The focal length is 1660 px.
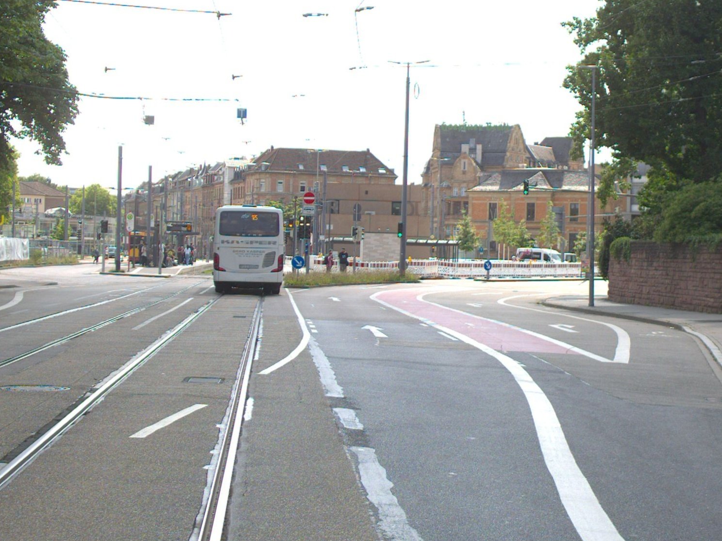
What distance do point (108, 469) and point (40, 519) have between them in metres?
2.01

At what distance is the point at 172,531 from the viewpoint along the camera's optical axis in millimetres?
9162

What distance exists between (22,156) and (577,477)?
49.2 metres

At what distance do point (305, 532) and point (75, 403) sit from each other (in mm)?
7110

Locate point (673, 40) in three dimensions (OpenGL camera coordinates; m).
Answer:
(11.59, 8.50, -61.73)

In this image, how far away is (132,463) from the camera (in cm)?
1190

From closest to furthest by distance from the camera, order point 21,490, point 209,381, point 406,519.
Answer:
point 406,519, point 21,490, point 209,381

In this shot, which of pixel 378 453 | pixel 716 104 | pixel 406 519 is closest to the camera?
pixel 406 519

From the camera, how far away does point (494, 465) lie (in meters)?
12.8

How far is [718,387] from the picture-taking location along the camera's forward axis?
2345 cm

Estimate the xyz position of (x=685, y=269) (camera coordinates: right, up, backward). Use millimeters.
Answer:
(11122, 32, -57026)

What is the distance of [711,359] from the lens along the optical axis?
2932 centimetres

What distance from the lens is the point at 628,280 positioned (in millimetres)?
66930

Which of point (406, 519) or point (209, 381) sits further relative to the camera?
point (209, 381)

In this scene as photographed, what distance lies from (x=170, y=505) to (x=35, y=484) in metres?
1.12

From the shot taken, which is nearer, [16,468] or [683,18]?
[16,468]

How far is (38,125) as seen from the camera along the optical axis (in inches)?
2560

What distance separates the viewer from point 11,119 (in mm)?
62474

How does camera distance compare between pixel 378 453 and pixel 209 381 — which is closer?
pixel 378 453

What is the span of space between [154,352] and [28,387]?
6.34m

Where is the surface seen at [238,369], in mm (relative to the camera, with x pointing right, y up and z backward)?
(-1539, -1234, -20813)

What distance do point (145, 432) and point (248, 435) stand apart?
2.90 feet

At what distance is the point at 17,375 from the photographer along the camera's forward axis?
18796 millimetres
